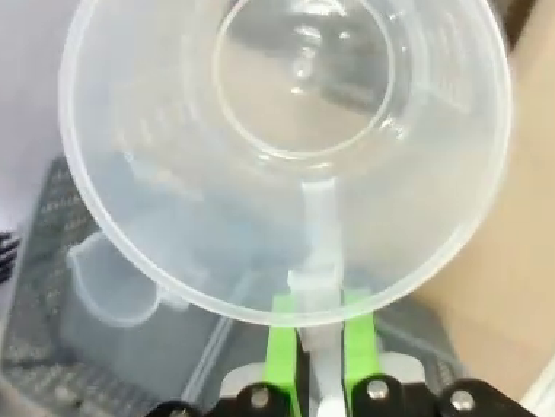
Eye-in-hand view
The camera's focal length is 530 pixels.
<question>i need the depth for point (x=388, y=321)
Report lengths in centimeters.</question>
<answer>~47.7cm</answer>
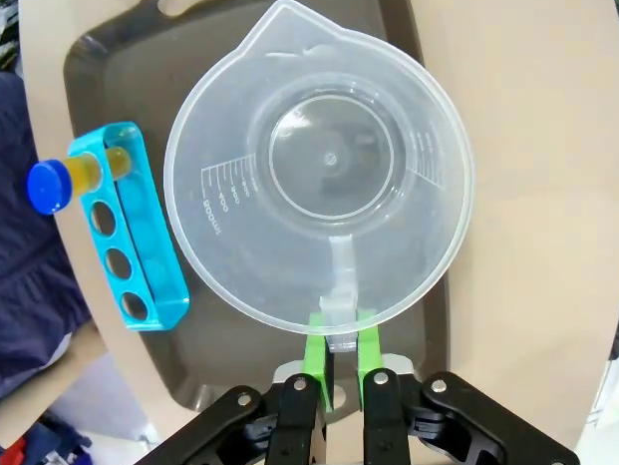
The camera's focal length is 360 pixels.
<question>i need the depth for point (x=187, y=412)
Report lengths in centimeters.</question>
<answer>~39.4cm</answer>
